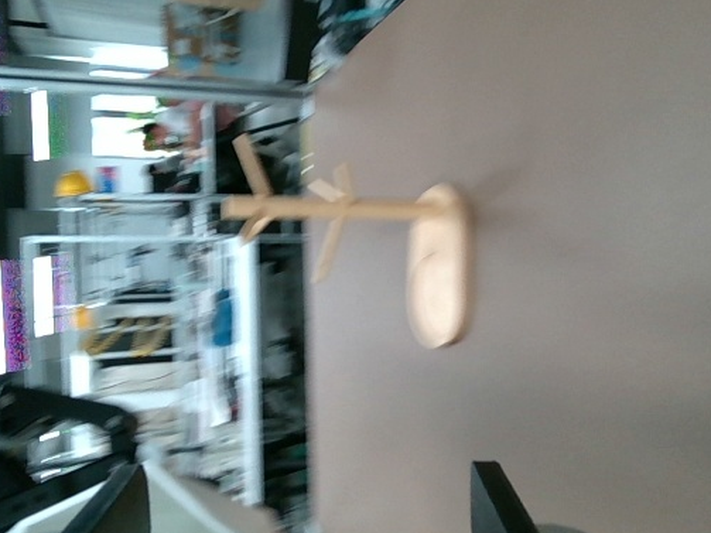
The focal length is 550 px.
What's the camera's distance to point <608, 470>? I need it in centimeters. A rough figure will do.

49 cm

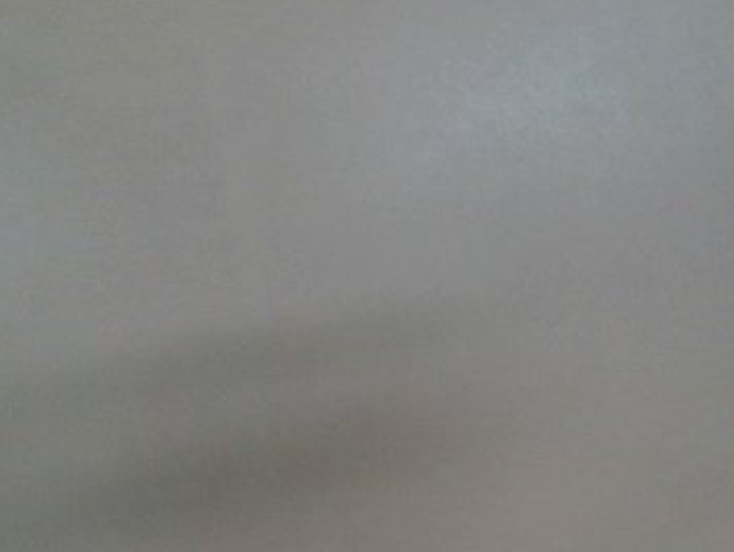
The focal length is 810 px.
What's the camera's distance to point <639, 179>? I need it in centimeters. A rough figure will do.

63 cm

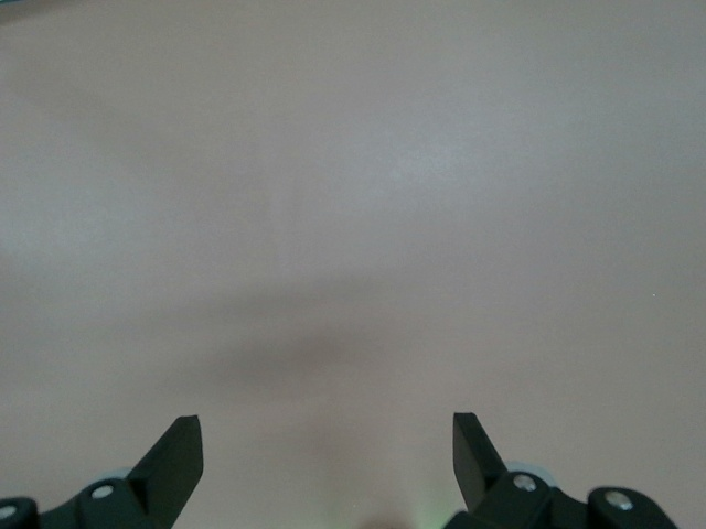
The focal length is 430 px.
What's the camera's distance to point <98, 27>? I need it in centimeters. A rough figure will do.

64 cm

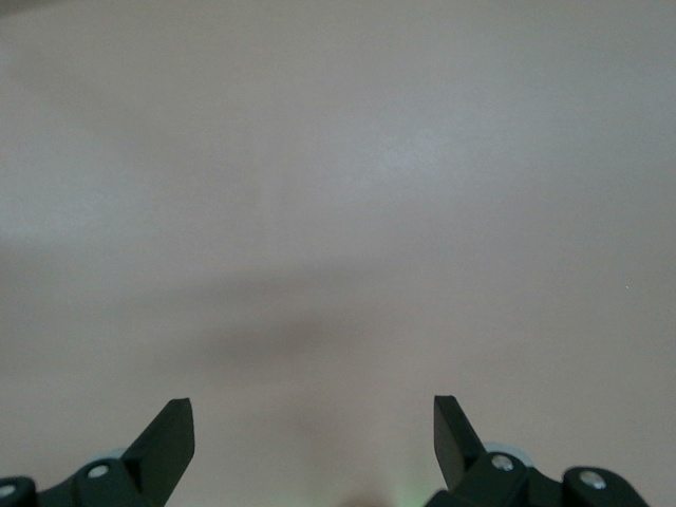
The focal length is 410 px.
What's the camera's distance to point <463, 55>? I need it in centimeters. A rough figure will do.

62 cm

